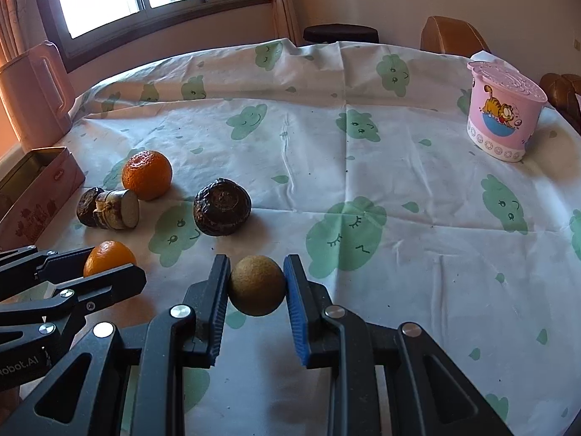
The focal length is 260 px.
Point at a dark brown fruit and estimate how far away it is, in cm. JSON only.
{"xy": [222, 206], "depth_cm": 16.8}
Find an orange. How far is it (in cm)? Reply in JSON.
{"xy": [147, 171], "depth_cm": 20.1}
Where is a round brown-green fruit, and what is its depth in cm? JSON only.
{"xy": [257, 285], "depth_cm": 10.0}
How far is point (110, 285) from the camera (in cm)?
11.2
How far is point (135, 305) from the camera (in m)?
0.144
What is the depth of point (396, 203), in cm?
16.6
